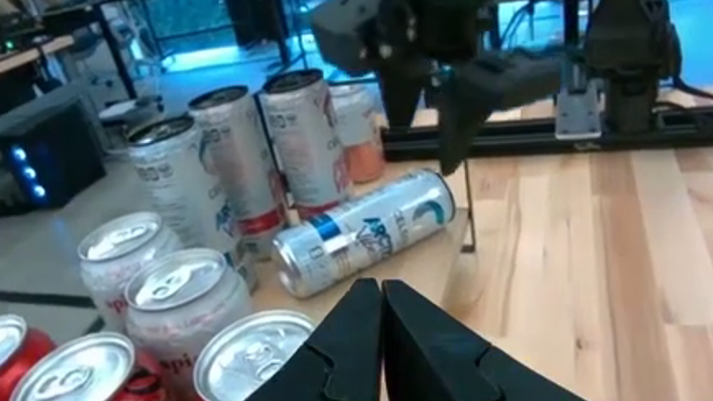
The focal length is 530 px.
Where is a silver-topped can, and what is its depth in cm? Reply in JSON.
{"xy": [252, 347], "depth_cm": 22.0}
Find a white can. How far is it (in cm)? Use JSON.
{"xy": [132, 239], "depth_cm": 33.4}
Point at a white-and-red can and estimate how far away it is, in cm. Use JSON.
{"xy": [296, 92], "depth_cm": 43.9}
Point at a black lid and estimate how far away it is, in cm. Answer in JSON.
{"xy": [227, 96], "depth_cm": 45.6}
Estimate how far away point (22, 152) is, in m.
3.064
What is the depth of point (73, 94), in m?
3.543
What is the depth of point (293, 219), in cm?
54.9
